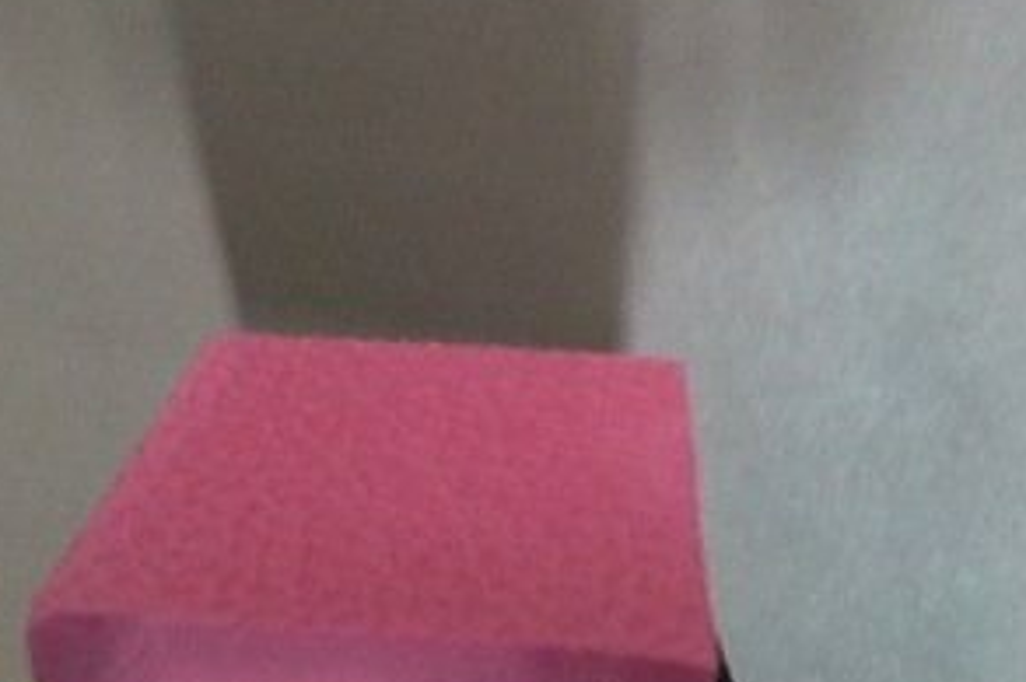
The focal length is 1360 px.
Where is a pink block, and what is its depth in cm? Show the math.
Pixel: (376, 631)
Endpoints: (36, 675), (712, 675)
Apparent size = 712 - 36 = 676 px
Actual size ≈ 5.8 cm
Distance from the camera = focal length * actual size / apparent size = 1360 * 5.8 / 676 = 11.7 cm
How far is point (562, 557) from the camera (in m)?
0.125
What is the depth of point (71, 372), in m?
0.234
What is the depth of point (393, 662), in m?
0.113
